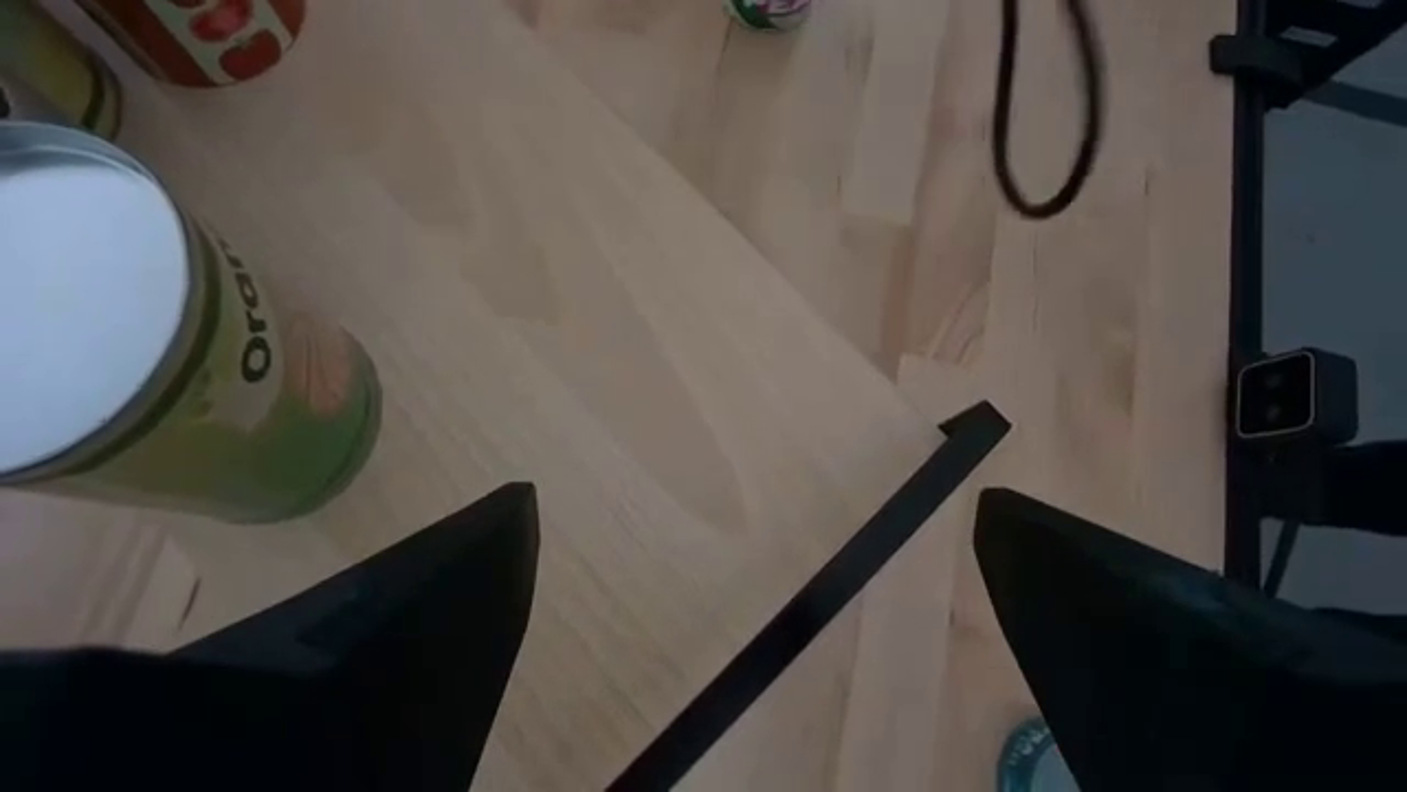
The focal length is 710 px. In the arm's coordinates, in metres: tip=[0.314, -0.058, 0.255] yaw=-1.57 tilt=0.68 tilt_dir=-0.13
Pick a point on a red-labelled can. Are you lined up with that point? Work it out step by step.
Red-labelled can: at (203, 42)
Going straight down, the gripper lands at: (705, 584)
Gap right in the image ≈ -0.162 m
Gap up in the image ≈ 0.163 m
Image right, in the arm's axes = (cos(yaw), sin(yaw)) = (cos(-1.57), sin(-1.57)) = (0.001, -1.000)
Image up, in the arm's axes = (-sin(yaw), cos(yaw)) = (1.000, 0.001)
Move = gap right * image right + gap up * image up = -0.162 * (0.001, -1.000) + 0.163 * (1.000, 0.001) = (0.163, 0.162) m
Target = tip + move = (0.314, -0.058) + (0.163, 0.162) = (0.477, 0.104) m
Length of the move = sqrt(0.163^2 + 0.162^2) = 0.230 m
Lined up (within 0.02 m)? 0.230 >= 0.02, so no
